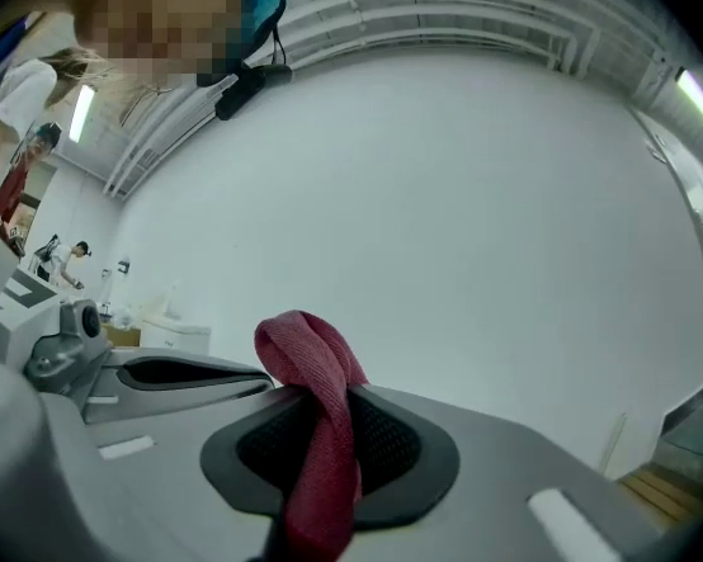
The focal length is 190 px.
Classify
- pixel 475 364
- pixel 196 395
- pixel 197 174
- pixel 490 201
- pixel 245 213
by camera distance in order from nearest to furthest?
pixel 196 395 < pixel 475 364 < pixel 490 201 < pixel 245 213 < pixel 197 174

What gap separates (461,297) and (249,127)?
151.9cm

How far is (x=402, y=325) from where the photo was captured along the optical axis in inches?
18.05

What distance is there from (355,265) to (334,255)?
7.6cm

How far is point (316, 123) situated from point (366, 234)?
0.698m

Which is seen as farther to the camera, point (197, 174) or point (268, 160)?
point (197, 174)

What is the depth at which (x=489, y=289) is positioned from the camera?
42.7 centimetres

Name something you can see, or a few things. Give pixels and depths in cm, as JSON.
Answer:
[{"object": "cloth", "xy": [305, 352], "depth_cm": 9.6}]

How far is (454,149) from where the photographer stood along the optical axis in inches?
21.82

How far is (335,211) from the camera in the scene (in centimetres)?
60.1

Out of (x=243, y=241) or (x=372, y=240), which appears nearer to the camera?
(x=372, y=240)

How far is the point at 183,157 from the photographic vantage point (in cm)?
126.6

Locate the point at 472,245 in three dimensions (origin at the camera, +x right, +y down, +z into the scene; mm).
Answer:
(320, -95, 465)

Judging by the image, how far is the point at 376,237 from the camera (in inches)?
21.22

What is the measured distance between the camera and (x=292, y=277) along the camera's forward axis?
1.899 ft

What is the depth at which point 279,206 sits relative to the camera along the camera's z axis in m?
0.677

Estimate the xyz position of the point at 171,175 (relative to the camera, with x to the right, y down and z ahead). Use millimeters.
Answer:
(-1662, -1030, 1240)

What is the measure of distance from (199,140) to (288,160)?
1.474 m
